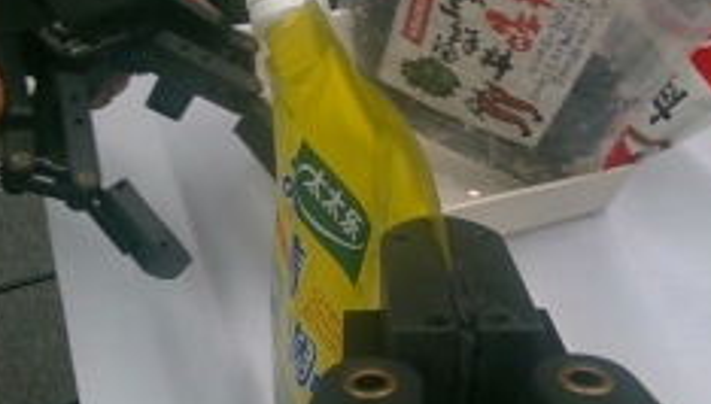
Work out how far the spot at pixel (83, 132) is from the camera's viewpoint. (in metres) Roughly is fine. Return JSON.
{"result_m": 0.25}
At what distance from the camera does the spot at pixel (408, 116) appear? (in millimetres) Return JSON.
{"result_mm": 406}
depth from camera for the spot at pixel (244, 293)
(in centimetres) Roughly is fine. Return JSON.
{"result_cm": 37}
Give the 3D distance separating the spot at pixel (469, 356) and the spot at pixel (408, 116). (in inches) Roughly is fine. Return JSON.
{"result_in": 13}
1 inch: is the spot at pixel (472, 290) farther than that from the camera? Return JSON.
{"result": true}
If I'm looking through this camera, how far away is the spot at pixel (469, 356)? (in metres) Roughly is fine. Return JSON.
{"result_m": 0.08}
